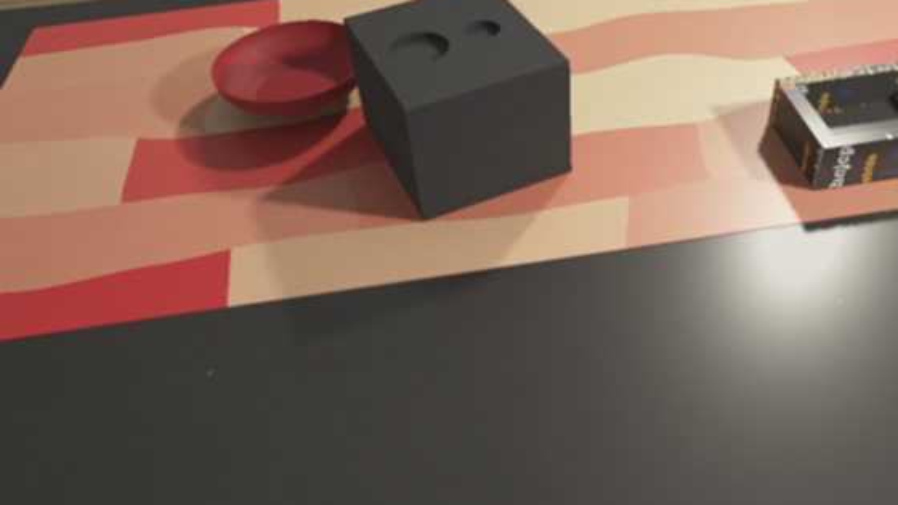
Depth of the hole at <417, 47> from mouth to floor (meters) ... 0.005
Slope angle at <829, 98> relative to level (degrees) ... 90
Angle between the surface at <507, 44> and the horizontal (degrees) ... 0
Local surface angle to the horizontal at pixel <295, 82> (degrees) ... 0
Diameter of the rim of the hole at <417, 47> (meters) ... 0.032
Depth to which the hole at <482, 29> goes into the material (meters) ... 0.004
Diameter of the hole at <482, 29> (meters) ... 0.019
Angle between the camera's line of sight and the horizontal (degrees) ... 43
